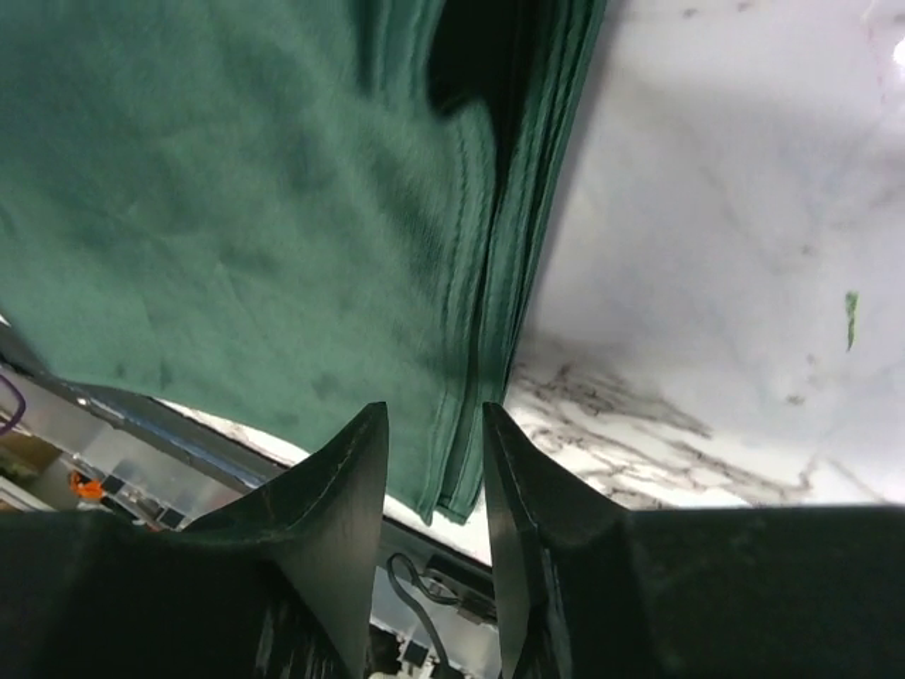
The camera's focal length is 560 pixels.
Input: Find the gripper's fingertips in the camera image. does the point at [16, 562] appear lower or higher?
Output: Lower
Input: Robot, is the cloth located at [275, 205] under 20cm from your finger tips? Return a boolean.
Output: True
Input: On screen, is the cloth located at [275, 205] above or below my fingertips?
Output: Above
